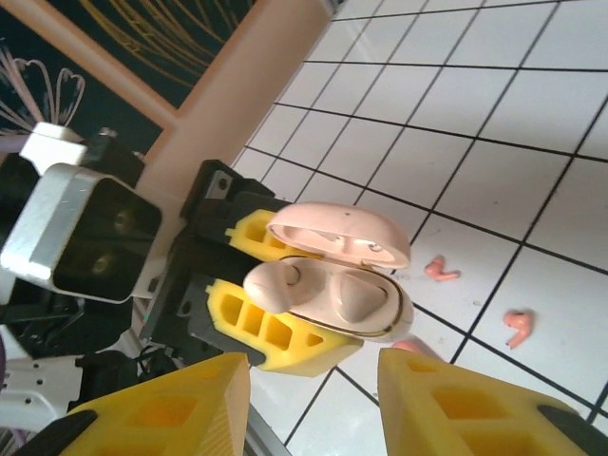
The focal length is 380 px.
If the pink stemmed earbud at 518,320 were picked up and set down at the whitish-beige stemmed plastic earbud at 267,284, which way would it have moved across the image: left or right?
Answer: left
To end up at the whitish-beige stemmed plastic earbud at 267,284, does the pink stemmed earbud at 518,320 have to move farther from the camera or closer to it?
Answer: closer
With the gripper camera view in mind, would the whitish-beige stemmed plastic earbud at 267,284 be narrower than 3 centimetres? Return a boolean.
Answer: True
